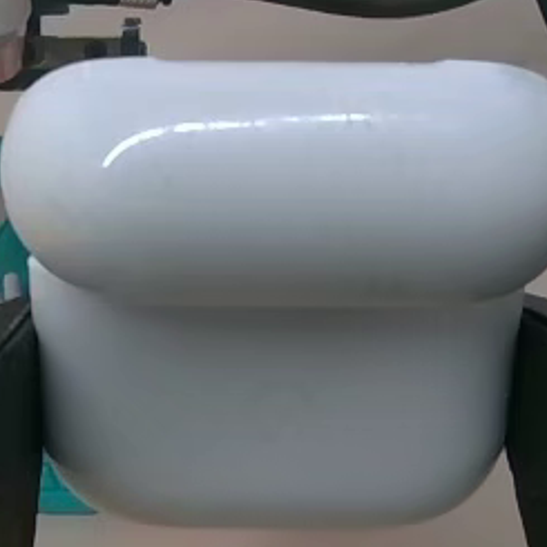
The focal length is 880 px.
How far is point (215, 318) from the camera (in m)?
0.084
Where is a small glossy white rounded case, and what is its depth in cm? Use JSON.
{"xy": [284, 262], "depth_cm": 7.3}
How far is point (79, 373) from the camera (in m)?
0.088
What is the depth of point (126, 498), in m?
0.091
